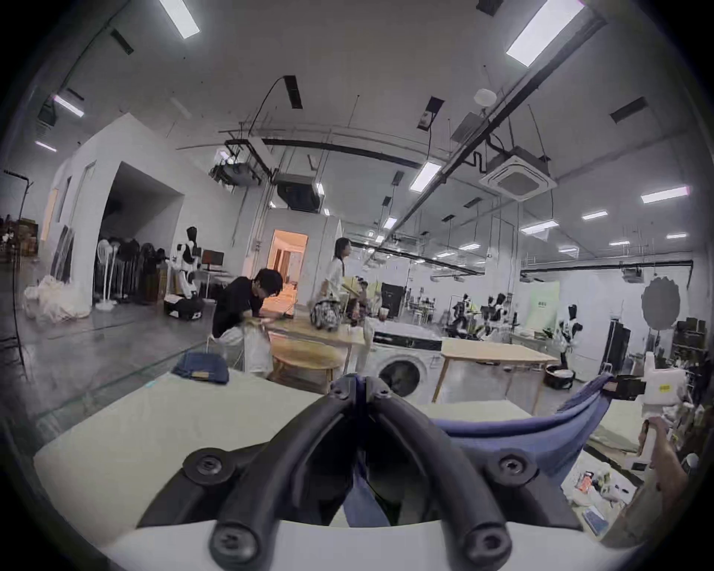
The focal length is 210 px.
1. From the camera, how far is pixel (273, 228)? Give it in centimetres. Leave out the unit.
629.1
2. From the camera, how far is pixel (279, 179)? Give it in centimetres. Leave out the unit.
479.5
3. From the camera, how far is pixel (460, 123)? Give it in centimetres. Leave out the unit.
366.6
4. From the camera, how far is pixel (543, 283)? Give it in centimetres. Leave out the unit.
402.9
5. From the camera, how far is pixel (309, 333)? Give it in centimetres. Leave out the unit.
157.4
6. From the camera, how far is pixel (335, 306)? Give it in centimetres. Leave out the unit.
177.8
